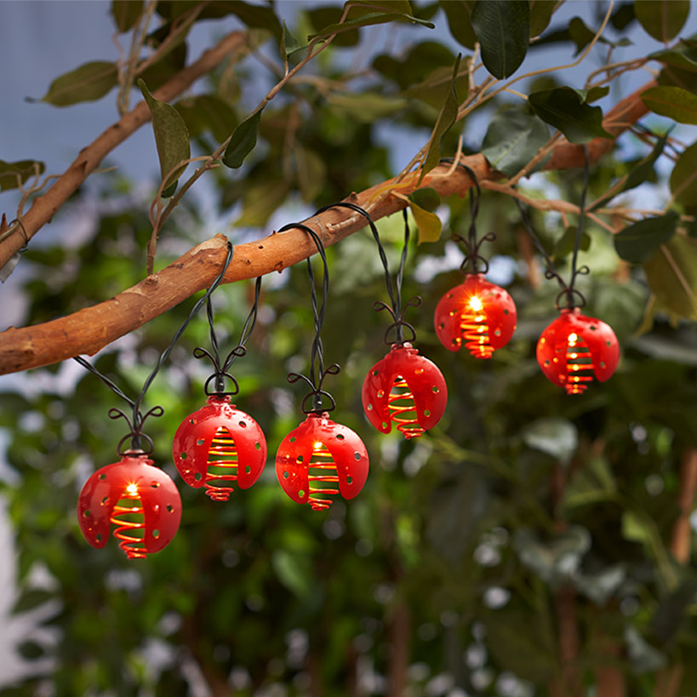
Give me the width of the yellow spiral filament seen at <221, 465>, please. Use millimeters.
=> ~15mm.
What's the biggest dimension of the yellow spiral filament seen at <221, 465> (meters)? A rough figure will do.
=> ~0.04m.
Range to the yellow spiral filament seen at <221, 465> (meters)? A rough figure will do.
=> ~0.54m.
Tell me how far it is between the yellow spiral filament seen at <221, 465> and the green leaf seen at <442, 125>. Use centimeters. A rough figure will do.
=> ~21cm.
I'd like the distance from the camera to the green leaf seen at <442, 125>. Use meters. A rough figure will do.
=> ~0.56m.
